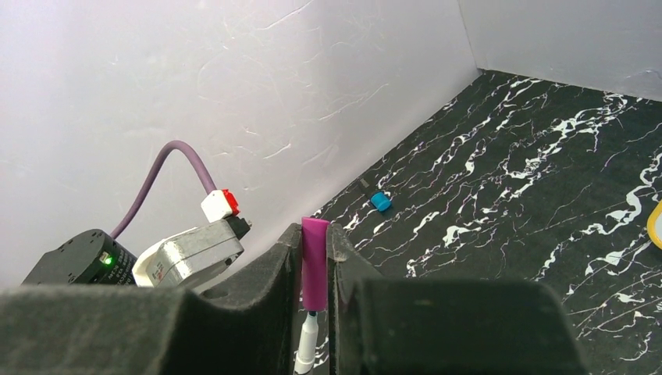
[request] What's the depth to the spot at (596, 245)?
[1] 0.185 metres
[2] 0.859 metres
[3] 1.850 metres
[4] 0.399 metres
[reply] [4] 0.399 metres
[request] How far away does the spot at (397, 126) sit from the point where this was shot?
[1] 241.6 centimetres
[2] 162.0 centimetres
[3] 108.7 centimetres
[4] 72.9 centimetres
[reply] [4] 72.9 centimetres
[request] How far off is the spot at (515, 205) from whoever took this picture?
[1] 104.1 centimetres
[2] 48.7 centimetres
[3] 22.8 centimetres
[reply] [2] 48.7 centimetres
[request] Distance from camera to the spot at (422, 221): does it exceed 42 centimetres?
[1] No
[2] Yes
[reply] [2] Yes
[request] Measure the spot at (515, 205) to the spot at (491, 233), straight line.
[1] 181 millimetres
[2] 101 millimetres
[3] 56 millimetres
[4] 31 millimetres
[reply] [3] 56 millimetres
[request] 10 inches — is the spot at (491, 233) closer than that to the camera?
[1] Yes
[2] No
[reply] [2] No
